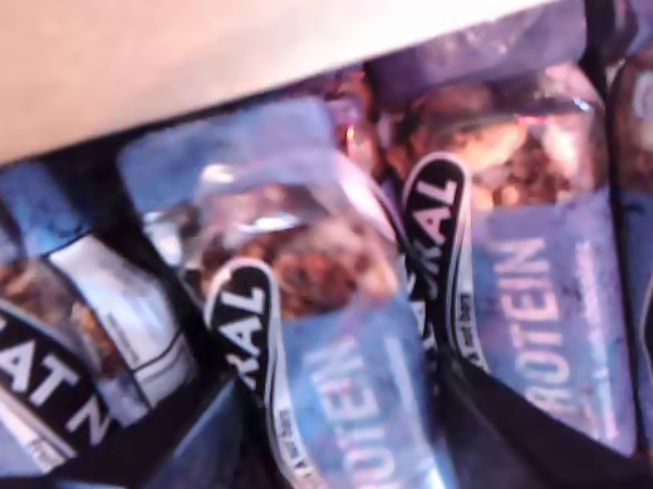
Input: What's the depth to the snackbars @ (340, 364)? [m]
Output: roughly 0.112 meters
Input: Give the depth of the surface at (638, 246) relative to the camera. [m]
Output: roughly 0.110 meters
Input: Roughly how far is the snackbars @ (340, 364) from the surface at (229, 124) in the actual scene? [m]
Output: roughly 0.051 meters
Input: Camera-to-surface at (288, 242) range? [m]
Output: roughly 0.104 meters
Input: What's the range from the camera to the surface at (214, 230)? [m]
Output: roughly 0.104 meters
